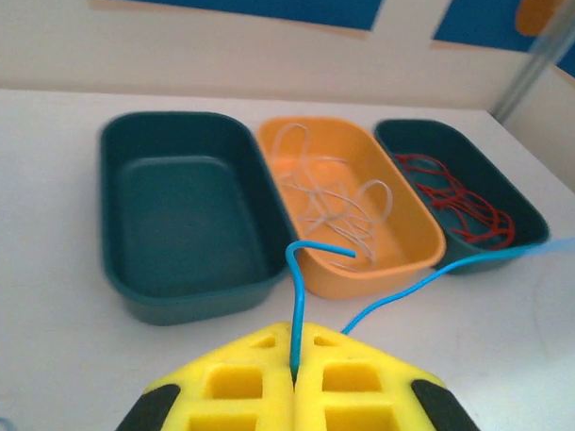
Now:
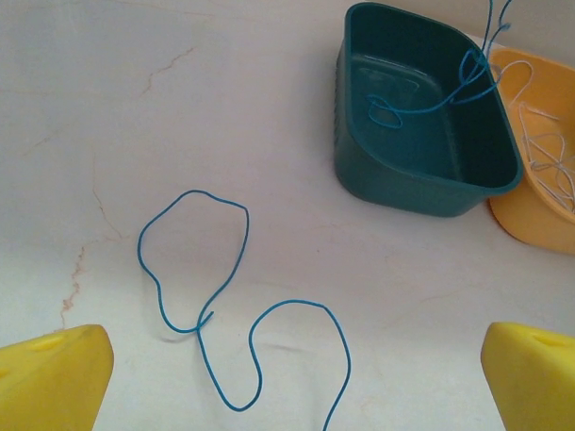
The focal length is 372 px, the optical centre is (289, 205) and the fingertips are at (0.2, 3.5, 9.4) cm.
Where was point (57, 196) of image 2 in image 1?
out of view
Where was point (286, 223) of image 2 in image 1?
[73, 396]
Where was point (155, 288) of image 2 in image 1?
out of view
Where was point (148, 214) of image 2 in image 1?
out of view
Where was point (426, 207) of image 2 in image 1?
[226, 311]
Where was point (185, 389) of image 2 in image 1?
out of view
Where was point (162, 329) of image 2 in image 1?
out of view
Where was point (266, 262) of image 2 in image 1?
out of view
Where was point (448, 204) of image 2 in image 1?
[242, 302]
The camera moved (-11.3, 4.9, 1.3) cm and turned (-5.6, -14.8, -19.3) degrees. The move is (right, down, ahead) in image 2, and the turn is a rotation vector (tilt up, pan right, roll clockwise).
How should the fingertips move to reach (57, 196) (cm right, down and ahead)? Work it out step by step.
Match in image 1: out of view, so can't triangulate
Depth by eye ≈ 27.2 cm
Right of the camera ≈ -17.2 cm
Down from the camera ≈ -0.6 cm
From the fingertips = (right, down, depth) − fingertips = (-17.2, -0.6, 27.2) − (0.2, 3.5, 9.4) = (-17.4, -4.1, 17.8) cm
Between the fingers? no
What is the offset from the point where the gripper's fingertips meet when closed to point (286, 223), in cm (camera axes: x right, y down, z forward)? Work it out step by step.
Match in image 1: (73, 396)
Lens distortion: small
With the camera's turn undone = (73, 396) rotated by (5.6, 14.8, 19.3) degrees = (154, 279)
Shift in x = 154 − 286 = -132 px
Pixels from centre = 154 − 289 = -135 px
Depth = (focal length × move right − pixels from centre × move ahead) / shift = (372 × (-11.3) − (-135) × 1.3) / (-132) = (-4203.6 − (-175.5)) / (-132) = -4028.1 / (-132) = 30.5 cm
Right of the camera = (x − centre x) × depth / focal length = (286 − 289) × 30.5 / 372 = -0.2 cm
Down from the camera = (y − centre y) × depth / focal length = (223 − 205) × 30.5 / 372 = 1.5 cm
From the fingertips = (right, down, depth) − fingertips = (-0.2, 1.5, 30.5) − (0.2, 3.5, 9.4) = (-0.4, -2.0, 21.1) cm
Between the fingers? no
